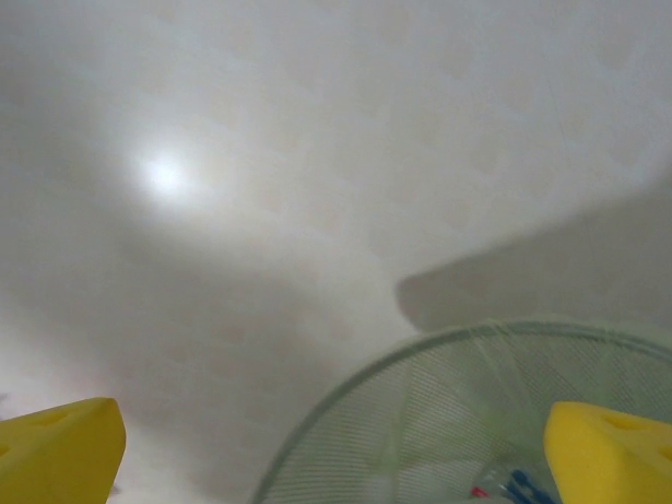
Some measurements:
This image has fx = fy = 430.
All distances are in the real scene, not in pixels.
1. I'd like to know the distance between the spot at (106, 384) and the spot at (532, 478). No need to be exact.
About 40 cm apart.
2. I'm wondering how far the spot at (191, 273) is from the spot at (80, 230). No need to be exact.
Roughly 10 cm in a straight line.
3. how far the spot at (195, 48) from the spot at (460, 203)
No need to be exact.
That's roughly 22 cm.
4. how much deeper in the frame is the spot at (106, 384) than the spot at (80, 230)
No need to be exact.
Approximately 8 cm.
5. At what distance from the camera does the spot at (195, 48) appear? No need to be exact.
The camera is 28 cm from the spot at (195, 48).
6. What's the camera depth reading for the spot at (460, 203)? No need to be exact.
Maybe 33 cm.
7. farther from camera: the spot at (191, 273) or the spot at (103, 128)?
The spot at (191, 273) is further away.
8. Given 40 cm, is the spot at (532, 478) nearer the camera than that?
Yes.
